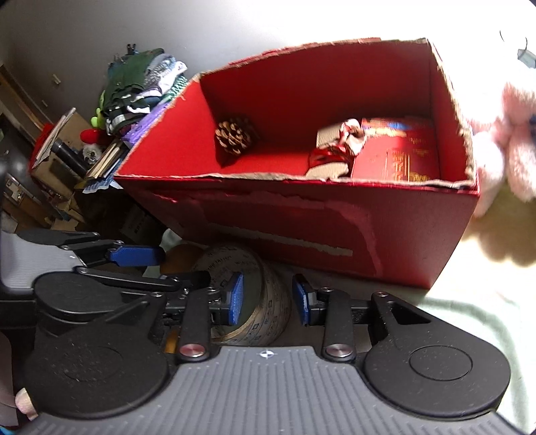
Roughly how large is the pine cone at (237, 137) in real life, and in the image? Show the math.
True span ≈ 5.2 cm
Endpoints: (223, 121), (247, 148)
Span in the image = √((247 - 223)² + (148 - 121)²) = 36 px
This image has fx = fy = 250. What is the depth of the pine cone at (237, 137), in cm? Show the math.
Depth = focal length × true span / span in the image = 250 × 5.2 / 36 = 36.1 cm
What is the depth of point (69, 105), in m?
1.208
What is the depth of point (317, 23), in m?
0.489
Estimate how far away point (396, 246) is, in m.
0.133
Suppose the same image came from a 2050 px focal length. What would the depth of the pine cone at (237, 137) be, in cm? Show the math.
Depth = focal length × true span / span in the image = 2050 × 5.2 / 36 = 296.1 cm
